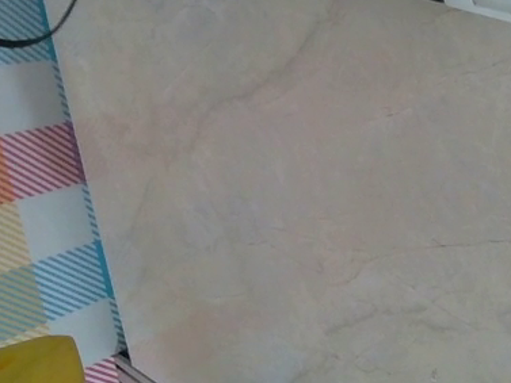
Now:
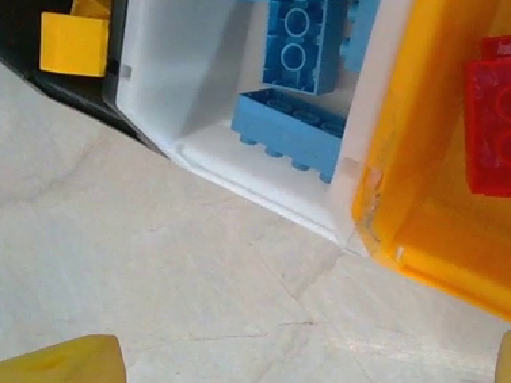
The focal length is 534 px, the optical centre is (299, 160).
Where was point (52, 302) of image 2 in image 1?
[266, 209]
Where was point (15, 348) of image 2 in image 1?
[225, 259]
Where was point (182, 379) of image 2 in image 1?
[418, 294]
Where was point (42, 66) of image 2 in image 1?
out of view
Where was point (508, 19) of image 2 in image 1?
out of view
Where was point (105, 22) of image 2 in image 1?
out of view
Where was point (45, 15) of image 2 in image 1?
out of view
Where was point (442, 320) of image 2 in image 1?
out of view
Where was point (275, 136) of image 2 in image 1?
out of view
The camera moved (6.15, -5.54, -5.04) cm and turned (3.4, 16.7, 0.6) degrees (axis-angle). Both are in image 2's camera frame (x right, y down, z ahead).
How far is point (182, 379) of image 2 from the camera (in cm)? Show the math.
Match in image 1: (418, 294)
Lens distortion: small
Without the rotation = (418, 294) rotated by (-3.4, -16.7, -0.6) degrees = (263, 325)
Shift in x = 263 - 182 = 81 px
Pixels from centre = 263 - 299 = -36 px
Depth = (focal length * move right - pixels from centre * move ahead) / shift = (534 * 6.15 - (-36) * (-5.04)) / 81 = (3284.1 - 181.44) / 81 = 3102.66 / 81 = 38.3 cm
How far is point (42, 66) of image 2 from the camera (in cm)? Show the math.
Match in image 1: out of view, so can't triangulate
Depth ~ 29.3 cm
